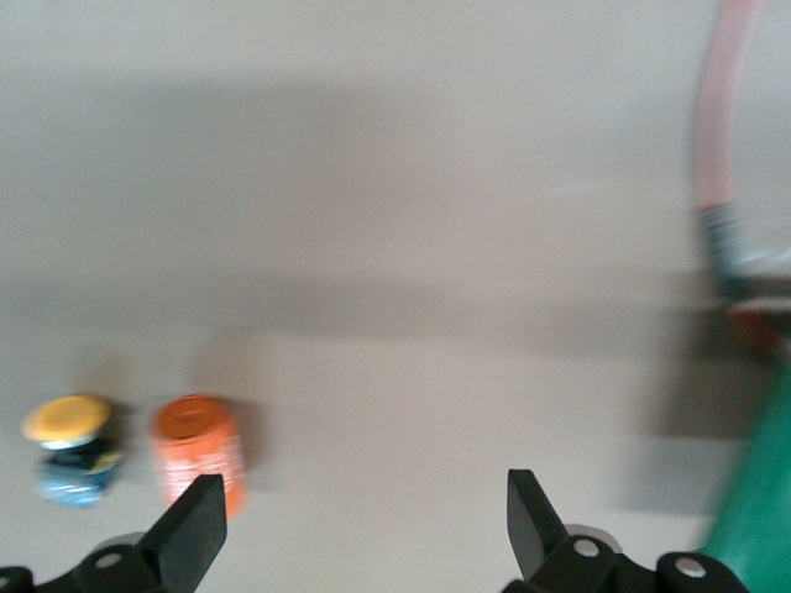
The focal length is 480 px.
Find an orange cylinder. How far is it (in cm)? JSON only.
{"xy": [199, 452], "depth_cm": 29.1}
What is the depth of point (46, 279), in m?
0.287
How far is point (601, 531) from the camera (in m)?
0.341
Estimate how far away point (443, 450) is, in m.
0.327
